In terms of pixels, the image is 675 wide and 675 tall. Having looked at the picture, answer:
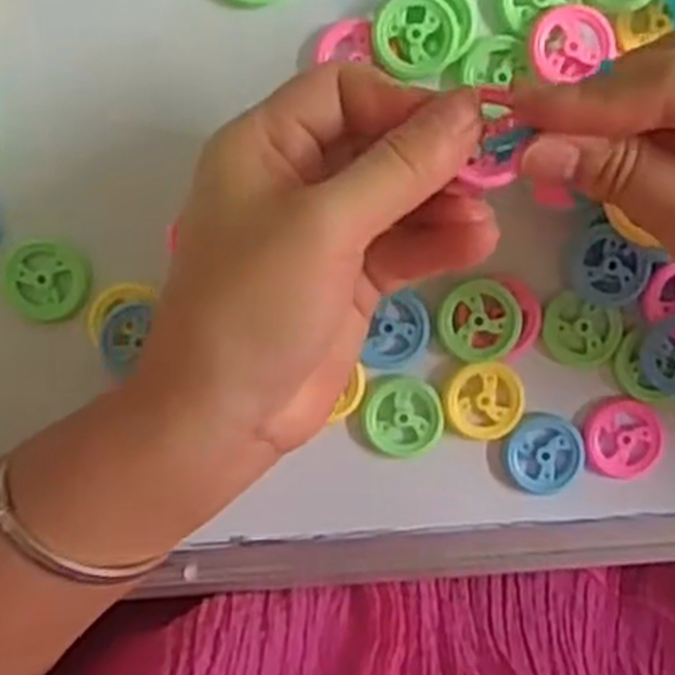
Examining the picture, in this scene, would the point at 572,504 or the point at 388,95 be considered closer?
the point at 388,95

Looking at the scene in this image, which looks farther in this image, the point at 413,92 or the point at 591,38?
the point at 591,38

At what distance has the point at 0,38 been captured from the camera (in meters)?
0.355

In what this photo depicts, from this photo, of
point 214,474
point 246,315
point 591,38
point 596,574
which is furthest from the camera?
point 596,574

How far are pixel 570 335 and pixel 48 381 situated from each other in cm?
19.2

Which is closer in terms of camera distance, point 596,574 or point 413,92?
point 413,92

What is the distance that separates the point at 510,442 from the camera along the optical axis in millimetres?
368

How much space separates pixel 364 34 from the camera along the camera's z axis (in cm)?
35.4

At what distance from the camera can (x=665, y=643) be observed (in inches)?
16.24

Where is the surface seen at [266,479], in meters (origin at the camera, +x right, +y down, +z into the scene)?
(-0.026, 0.053, 0.377)

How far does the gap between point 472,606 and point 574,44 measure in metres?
0.217

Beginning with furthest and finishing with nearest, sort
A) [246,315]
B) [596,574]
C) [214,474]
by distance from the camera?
[596,574]
[214,474]
[246,315]

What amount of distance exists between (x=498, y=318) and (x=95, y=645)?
0.191 meters

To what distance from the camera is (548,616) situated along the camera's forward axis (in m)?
0.404

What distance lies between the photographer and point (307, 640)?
1.184ft

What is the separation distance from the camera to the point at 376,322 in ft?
1.200

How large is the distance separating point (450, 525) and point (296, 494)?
0.192ft

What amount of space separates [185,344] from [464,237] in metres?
0.084

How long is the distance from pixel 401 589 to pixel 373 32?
20.6 cm

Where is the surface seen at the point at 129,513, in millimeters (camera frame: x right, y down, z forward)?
(-59, 51, 293)

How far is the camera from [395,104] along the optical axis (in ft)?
0.968

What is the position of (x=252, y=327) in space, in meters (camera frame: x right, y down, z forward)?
(-0.022, -0.003, 0.269)

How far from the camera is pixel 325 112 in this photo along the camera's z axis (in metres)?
0.301
